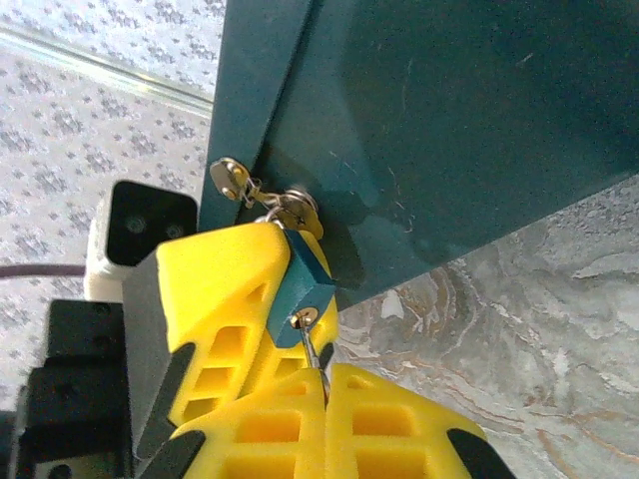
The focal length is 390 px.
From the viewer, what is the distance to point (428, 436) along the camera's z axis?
6.2cm

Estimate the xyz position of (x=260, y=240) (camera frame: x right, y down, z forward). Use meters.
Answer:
(-0.017, 0.000, 0.108)

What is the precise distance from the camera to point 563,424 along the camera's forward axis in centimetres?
13.9

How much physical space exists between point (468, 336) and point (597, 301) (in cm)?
5.9

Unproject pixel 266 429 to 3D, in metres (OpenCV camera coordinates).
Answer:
(-0.010, 0.036, 0.073)

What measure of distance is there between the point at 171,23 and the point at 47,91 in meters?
0.28

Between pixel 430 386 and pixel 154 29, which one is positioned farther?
pixel 154 29

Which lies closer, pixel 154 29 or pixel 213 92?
pixel 154 29

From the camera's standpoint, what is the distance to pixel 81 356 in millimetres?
130

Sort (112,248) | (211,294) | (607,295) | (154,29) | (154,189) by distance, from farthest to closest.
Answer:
(154,29)
(154,189)
(112,248)
(607,295)
(211,294)

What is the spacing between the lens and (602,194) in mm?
143

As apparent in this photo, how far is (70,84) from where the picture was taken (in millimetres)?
724

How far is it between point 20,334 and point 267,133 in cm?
72.2

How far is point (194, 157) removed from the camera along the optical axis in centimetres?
81.1

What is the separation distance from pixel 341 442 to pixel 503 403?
0.424 ft

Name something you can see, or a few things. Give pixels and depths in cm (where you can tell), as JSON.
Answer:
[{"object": "dark box", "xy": [449, 120]}, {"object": "key", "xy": [312, 353], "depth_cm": 10.8}, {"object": "padlock", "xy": [305, 283], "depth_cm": 10.1}, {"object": "marble worktop", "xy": [559, 329], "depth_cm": 14.7}]

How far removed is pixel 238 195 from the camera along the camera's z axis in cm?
12.6

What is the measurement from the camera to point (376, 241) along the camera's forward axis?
121mm
